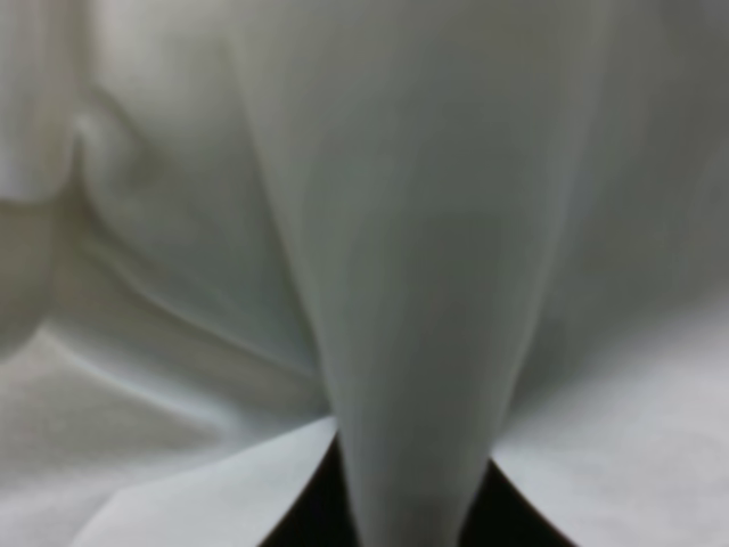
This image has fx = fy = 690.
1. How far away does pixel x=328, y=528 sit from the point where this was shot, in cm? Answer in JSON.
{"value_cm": 8.2}
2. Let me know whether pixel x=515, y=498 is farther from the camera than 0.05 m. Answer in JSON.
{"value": true}
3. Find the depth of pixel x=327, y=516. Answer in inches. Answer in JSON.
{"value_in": 3.3}
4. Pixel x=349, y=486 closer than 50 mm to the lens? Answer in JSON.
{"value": false}
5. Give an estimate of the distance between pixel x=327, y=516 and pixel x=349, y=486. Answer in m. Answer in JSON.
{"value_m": 0.008}
